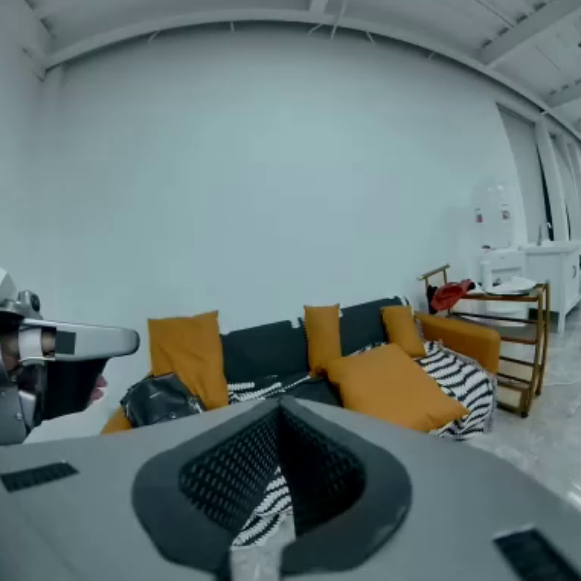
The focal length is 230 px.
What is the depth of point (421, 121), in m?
1.38
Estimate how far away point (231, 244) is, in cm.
123.9
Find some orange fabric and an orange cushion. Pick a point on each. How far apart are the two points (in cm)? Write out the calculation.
Orange fabric: at (320, 320), depth ≈ 118.0 cm
Orange cushion: at (378, 381), depth ≈ 81.0 cm
Gap across the image ≈ 25.1 cm
Depth gap = 118.0 − 81.0 = 37.0 cm
Total distance = √(gap across the image² + depth gap²) = √(25.1² + 37.0²) = 44.7 cm
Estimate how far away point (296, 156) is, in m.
1.26
